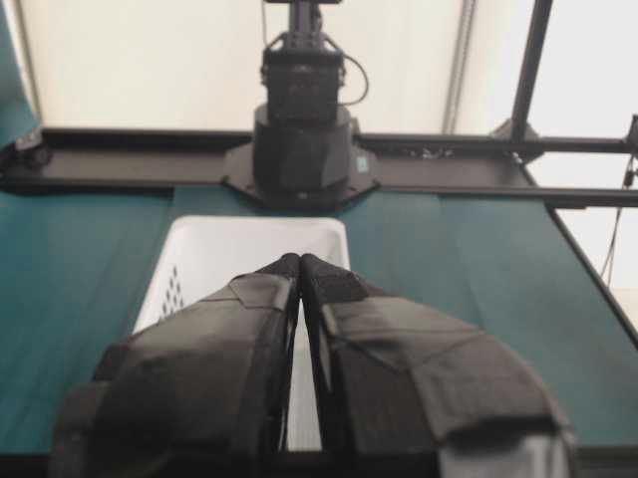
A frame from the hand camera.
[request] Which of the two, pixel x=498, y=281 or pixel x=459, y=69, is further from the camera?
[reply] pixel x=459, y=69
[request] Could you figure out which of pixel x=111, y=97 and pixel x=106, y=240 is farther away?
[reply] pixel x=111, y=97
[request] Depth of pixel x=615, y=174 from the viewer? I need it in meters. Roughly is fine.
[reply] 1.02
